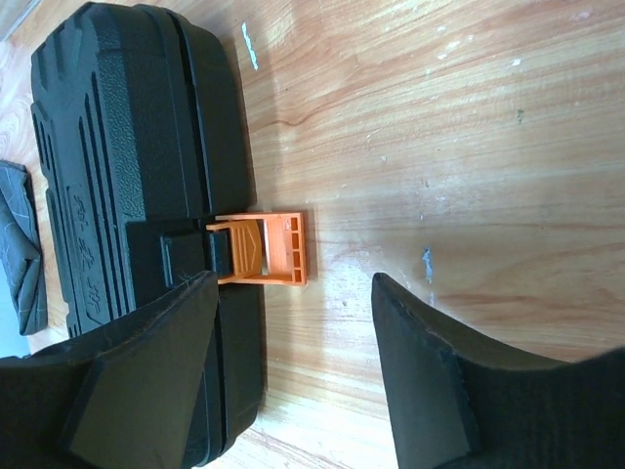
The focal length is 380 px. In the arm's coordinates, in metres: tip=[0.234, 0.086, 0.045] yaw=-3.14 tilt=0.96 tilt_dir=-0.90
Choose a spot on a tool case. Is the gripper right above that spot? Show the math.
Tool case: at (138, 121)
Going straight down, the gripper lands at: (346, 265)
Gap right in the picture ~ -0.068 m
Gap up in the picture ~ 0.064 m
Picture right, in the arm's axes = (cos(yaw), sin(yaw)) = (cos(-3.14), sin(-3.14)) = (-1.000, -0.002)
Picture up, in the arm's axes = (-sin(yaw), cos(yaw)) = (0.002, -1.000)
Move = gap right * picture right + gap up * picture up = -0.068 * (-1.000, -0.002) + 0.064 * (0.002, -1.000) = (0.068, -0.064) m
Goal = tip + move = (0.234, 0.086) + (0.068, -0.064) = (0.302, 0.022) m
Length of the move = sqrt(0.068**2 + (-0.064)**2) = 0.093 m
Lined up (within 0.02 m)? 0.093 >= 0.02, so no
